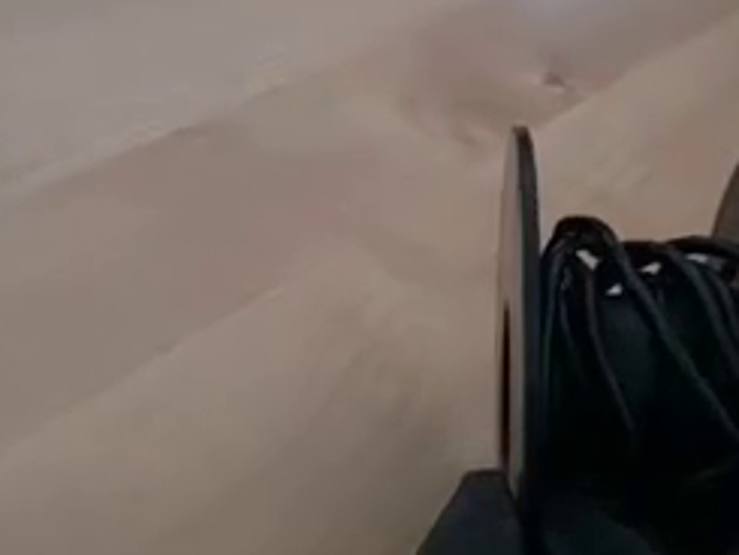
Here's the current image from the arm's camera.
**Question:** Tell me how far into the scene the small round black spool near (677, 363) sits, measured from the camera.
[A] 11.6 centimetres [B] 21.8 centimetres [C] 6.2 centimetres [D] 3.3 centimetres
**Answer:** [A]

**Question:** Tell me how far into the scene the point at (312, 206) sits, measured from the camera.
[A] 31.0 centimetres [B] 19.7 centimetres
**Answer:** [B]

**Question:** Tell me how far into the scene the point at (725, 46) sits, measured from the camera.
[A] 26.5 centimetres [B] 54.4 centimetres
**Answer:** [A]

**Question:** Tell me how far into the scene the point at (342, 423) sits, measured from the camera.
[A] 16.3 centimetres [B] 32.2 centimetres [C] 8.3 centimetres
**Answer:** [A]

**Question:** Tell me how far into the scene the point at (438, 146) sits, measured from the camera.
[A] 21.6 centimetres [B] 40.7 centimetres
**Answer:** [A]

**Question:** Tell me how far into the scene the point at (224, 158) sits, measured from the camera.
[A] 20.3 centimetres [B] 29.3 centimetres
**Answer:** [A]

